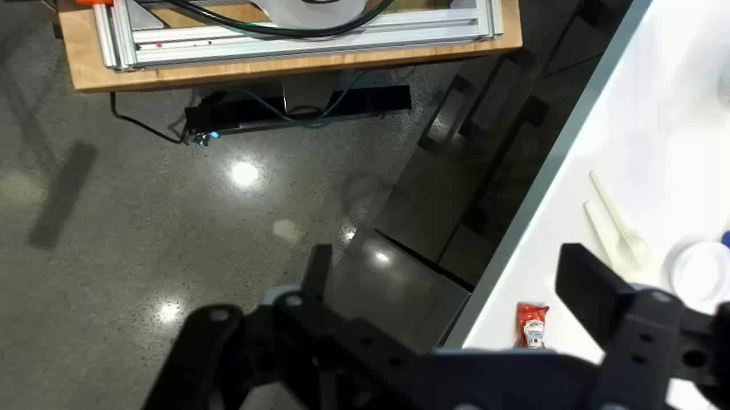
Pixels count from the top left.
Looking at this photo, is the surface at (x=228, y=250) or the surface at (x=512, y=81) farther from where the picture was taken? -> The surface at (x=228, y=250)
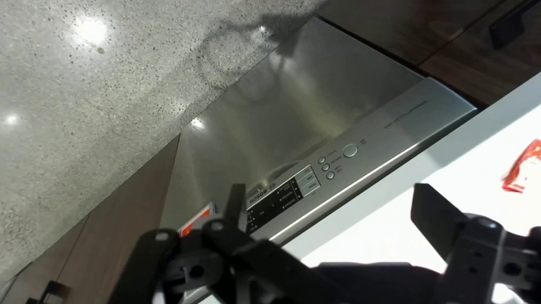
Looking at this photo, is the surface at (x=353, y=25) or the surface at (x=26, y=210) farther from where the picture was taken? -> The surface at (x=26, y=210)
